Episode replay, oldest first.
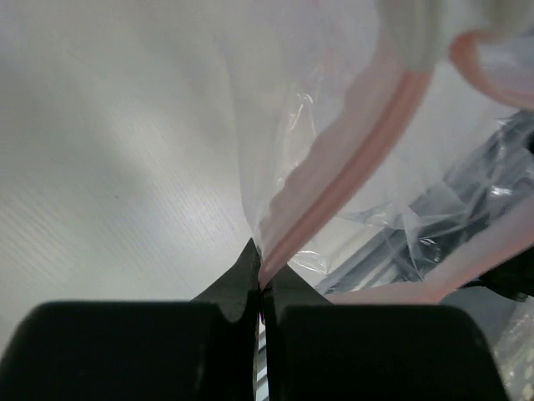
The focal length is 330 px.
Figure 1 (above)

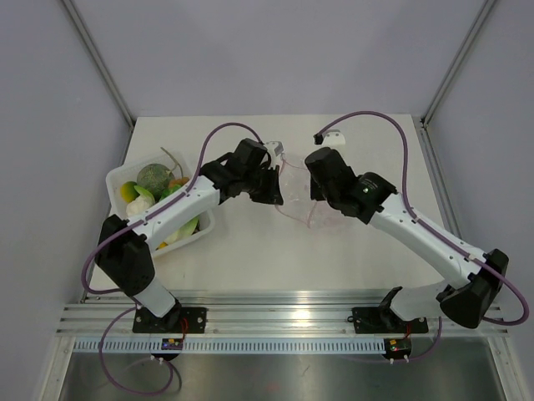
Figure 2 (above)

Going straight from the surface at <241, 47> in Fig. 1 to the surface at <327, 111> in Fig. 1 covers 0.11 metres.
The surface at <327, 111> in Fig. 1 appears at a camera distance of 0.35 metres.
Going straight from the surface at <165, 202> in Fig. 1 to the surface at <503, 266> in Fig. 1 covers 0.39 metres.
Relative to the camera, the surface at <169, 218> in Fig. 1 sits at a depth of 0.29 metres.
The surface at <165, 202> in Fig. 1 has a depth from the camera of 0.29 metres.
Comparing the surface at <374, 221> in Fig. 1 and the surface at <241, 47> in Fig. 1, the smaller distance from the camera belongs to the surface at <241, 47> in Fig. 1.
